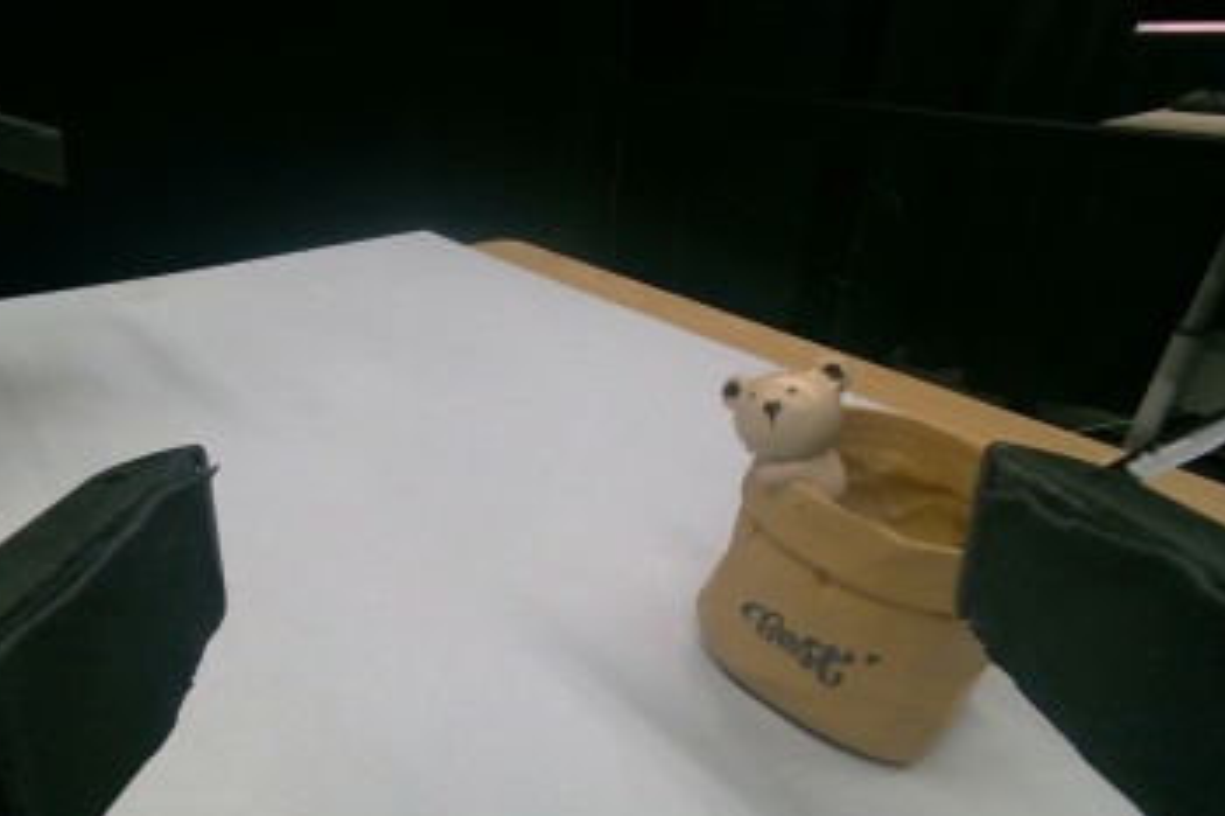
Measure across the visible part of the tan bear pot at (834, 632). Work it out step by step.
Physical size ≈ 9.8 cm
Opposite edges: (804, 723), (924, 424)
Size in the image = √((924 - 804)² + (723 - 424)²) = 322 px
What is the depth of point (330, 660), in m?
0.251
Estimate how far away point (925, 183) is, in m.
1.653
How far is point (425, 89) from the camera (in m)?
1.346
